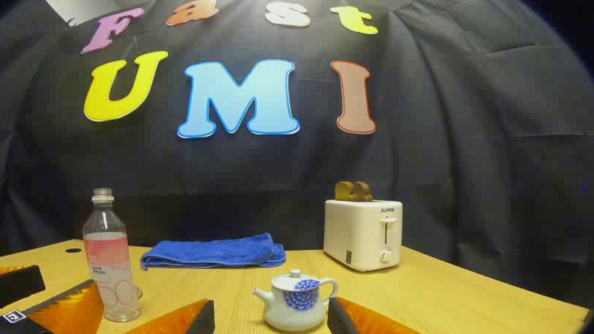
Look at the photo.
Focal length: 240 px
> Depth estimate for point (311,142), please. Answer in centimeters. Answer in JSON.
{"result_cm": 56.9}
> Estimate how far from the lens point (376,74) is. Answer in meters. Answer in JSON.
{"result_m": 0.613}
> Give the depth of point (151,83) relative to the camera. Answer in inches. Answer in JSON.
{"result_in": 23.8}
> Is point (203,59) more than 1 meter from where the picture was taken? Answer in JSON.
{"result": false}
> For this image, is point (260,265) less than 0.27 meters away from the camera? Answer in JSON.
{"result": false}
